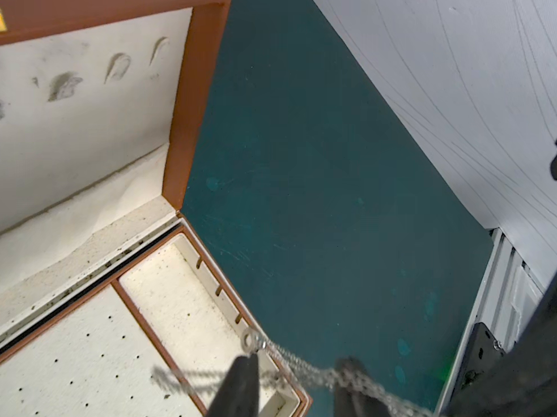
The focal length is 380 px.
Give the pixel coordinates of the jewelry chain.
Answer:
(412, 412)

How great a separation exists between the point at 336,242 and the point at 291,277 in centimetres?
8.0

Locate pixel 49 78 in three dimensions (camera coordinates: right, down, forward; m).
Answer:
(-0.091, -0.049, 0.152)

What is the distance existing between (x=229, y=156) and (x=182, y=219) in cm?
13.6

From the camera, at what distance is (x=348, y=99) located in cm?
57.1

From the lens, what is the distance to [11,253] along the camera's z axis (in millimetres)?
210

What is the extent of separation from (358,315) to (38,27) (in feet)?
1.282

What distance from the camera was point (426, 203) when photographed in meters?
0.582

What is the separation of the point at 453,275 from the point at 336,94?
0.988 ft

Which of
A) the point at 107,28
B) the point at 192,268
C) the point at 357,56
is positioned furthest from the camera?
the point at 357,56

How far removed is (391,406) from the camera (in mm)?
82

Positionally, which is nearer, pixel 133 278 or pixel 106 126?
pixel 106 126

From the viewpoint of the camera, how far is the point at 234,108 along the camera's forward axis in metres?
0.443

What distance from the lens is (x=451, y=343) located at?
0.498 meters

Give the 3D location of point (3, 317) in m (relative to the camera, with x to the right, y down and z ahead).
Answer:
(-0.150, 0.054, 0.226)

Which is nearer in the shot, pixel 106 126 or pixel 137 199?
pixel 106 126

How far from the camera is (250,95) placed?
46.4 cm

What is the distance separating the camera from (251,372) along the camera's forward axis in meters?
0.092
